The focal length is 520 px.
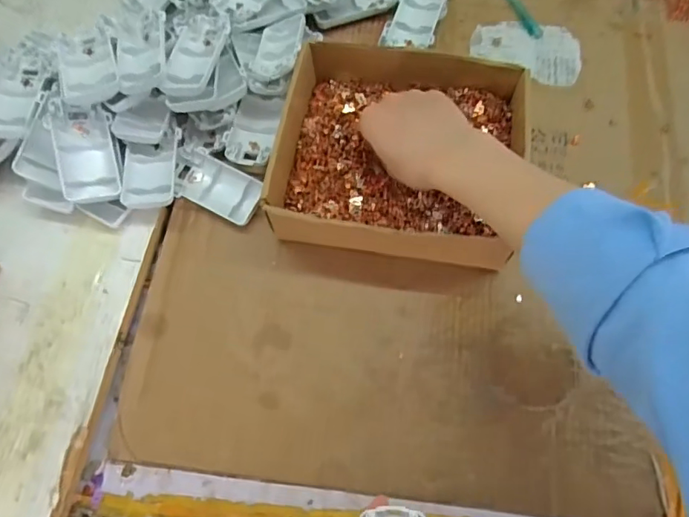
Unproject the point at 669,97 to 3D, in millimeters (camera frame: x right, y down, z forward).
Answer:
(327, -162, 512)

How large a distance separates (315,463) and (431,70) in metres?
0.358

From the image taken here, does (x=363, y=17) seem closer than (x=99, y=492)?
No

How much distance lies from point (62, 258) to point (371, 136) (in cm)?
29.6

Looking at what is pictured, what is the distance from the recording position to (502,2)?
581 millimetres

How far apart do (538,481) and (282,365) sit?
222 mm

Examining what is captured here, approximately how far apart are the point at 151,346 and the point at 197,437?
87mm

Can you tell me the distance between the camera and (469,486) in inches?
15.70

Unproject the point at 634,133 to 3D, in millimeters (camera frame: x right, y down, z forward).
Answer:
(283, -122, 499)

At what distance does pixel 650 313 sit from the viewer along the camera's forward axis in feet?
0.820

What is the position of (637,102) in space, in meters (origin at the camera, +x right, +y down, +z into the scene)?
(0.294, -0.156, 0.513)

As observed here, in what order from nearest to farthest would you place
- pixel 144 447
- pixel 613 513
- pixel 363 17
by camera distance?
pixel 613 513
pixel 144 447
pixel 363 17

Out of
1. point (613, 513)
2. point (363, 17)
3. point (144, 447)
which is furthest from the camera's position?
point (363, 17)

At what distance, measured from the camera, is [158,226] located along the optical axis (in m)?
0.486

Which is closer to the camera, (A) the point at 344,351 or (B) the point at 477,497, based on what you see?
(B) the point at 477,497

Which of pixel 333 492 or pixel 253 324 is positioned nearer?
pixel 333 492

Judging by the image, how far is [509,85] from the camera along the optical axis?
476mm

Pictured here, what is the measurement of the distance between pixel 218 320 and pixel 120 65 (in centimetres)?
24.7

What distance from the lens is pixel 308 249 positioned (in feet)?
1.570

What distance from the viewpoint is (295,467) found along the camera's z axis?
41.7cm

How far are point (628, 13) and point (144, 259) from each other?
1.845ft

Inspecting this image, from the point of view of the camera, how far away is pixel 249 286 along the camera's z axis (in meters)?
0.472

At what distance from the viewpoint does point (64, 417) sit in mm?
418
